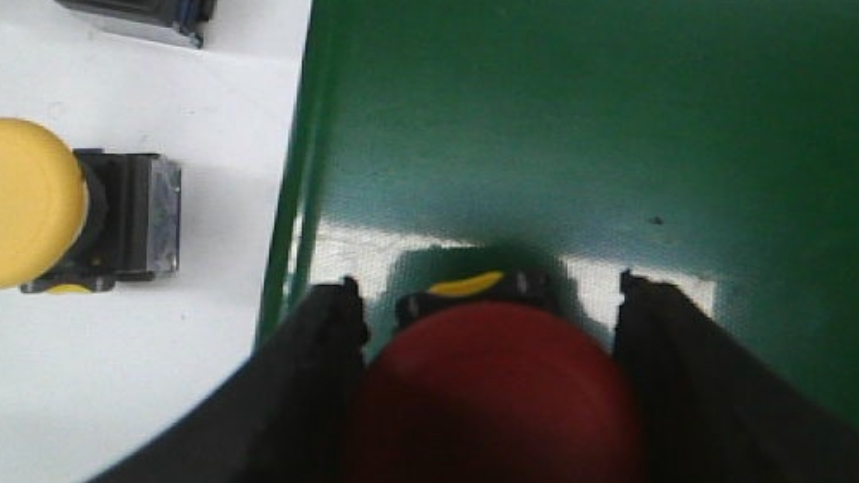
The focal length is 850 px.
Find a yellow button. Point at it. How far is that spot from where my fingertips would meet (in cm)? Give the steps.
Where the fingertips would meet: at (483, 391), depth ≈ 11.6 cm
Yellow button: at (11, 197), depth ≈ 18.8 cm
Ahead = object depth - fingertip depth = 18.8 - 11.6 = 7.2 cm
Right of the fingertips ≈ -10.4 cm
Down from the fingertips ≈ -2.3 cm
Straight-line distance = √(ahead² + right² + down²) = √(7.2² + (-10.4)² + (-2.3)²) = 12.9 cm
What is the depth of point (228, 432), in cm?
7.6
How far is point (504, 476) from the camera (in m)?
0.101
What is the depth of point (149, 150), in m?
0.266
